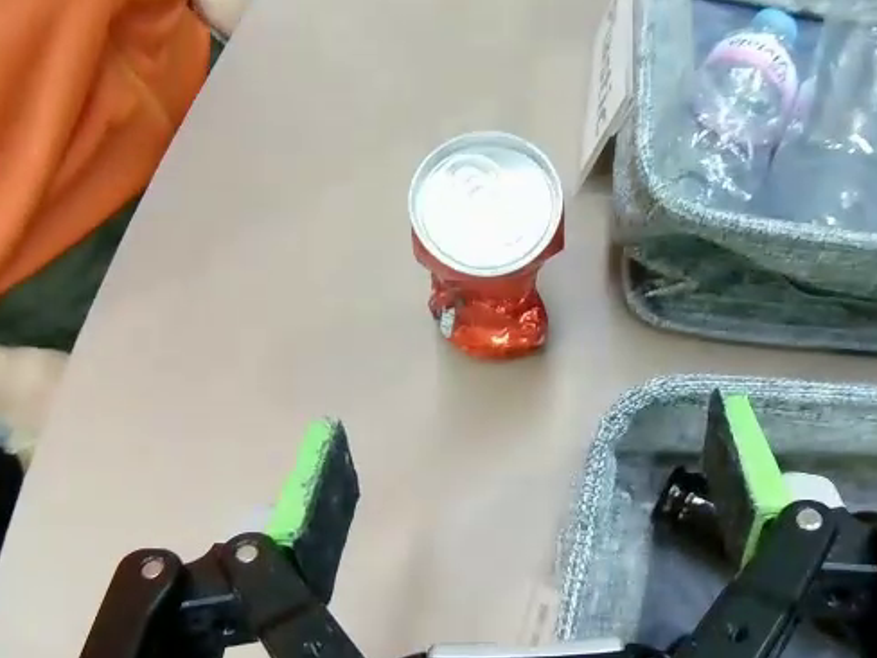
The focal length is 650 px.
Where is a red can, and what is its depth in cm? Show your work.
Position in the image: (486, 196)
Endpoints: (414, 244), (563, 244)
Size in pixels = 563 - 414 = 149 px
Actual size ≈ 5.1 cm
Depth = focal length · actual size / size in pixels = 650 · 5.1 / 149 = 22.2 cm
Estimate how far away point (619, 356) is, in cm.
29.7
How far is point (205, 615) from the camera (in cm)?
9.0
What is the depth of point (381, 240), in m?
0.365
